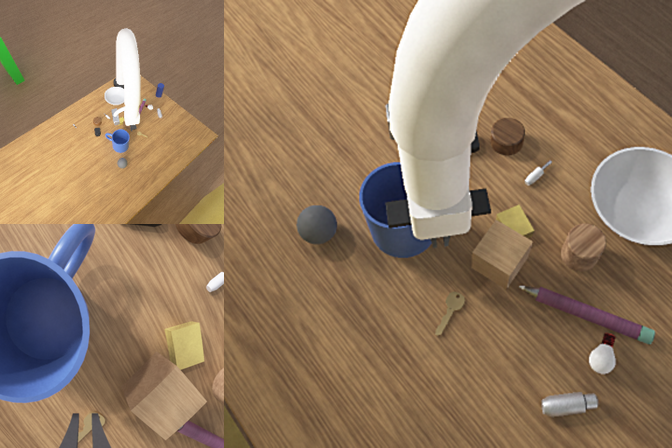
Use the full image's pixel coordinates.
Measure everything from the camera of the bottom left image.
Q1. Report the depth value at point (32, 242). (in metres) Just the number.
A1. 0.147

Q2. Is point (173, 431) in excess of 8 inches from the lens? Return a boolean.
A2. False

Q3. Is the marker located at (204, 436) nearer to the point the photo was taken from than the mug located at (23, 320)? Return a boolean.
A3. False

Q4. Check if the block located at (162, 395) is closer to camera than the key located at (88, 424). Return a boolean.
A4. True

